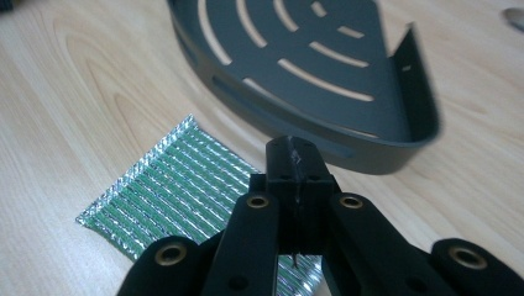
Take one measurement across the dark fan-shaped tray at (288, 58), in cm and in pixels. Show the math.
Actual span: about 16.0 cm
Opposite edges: (208, 86), (429, 86)
Span in the image = 429 - 208 = 221 px
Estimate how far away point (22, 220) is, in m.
0.161
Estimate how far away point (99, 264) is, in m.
0.152
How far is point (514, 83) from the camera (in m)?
0.246
